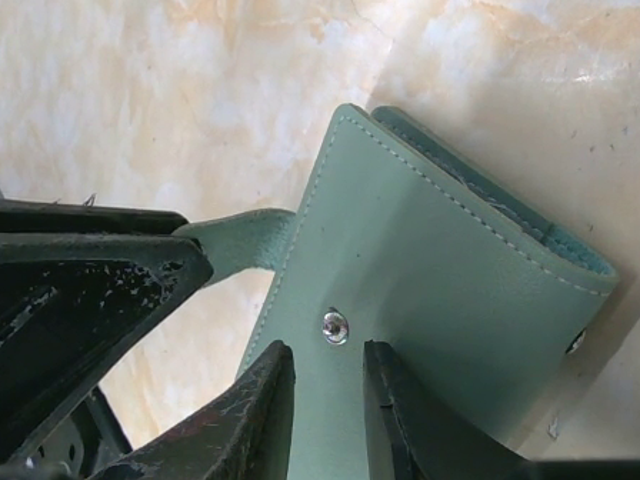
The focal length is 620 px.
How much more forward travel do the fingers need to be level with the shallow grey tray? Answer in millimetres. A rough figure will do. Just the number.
shallow grey tray not found
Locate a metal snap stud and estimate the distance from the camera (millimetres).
[335, 327], 159 millimetres
